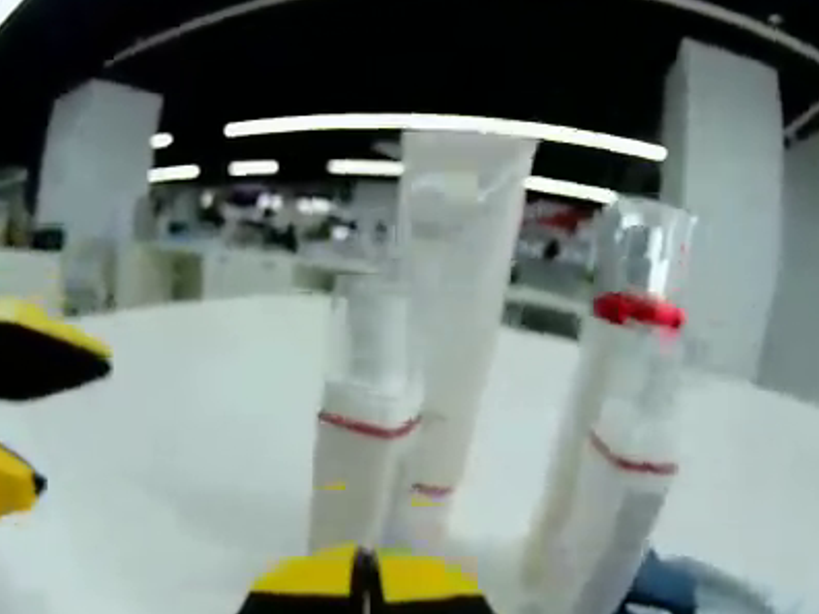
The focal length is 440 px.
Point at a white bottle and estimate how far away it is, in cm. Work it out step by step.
Pixel: (367, 428)
Opposite edges: (321, 409), (417, 422)
Apparent size = √((417 − 321)² + (422 − 409)²) = 97 px
True size ≈ 3.0 cm
Distance from the camera = focal length × true size / apparent size = 440 × 3.0 / 97 = 13.6 cm
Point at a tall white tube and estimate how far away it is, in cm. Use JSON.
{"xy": [464, 180], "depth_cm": 16.7}
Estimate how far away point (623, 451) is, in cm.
11.9
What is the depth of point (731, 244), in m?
1.833
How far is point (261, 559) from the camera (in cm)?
17.9
